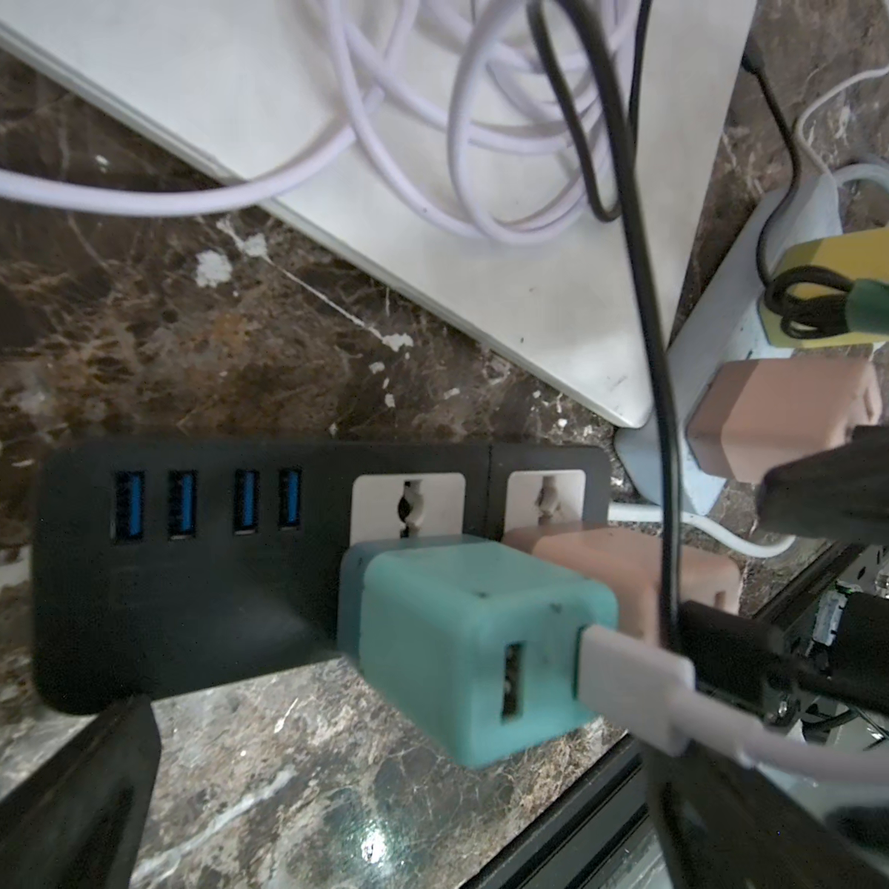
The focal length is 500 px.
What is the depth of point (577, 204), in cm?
17.1
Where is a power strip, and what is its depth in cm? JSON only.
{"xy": [194, 541], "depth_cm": 9.7}
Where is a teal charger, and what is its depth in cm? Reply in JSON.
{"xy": [466, 618], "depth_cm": 8.3}
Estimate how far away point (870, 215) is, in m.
0.34
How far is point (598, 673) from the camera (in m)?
0.09
